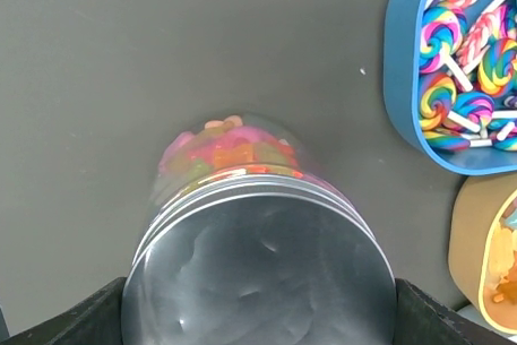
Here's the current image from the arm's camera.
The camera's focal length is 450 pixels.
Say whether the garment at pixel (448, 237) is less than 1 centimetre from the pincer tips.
Garment not found
